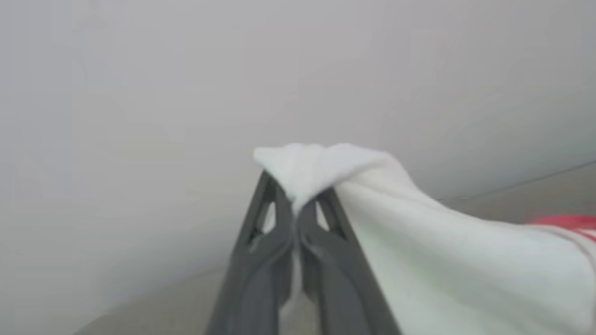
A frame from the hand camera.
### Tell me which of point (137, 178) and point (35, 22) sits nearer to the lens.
Comparing how far point (137, 178) and point (35, 22) are from the camera, the nearer is point (35, 22).

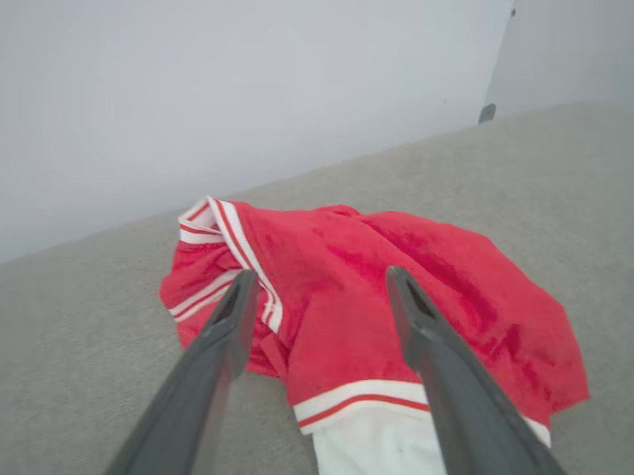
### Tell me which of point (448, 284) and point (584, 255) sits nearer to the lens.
Comparing how far point (448, 284) and point (584, 255) are from the camera, the nearer is point (448, 284).

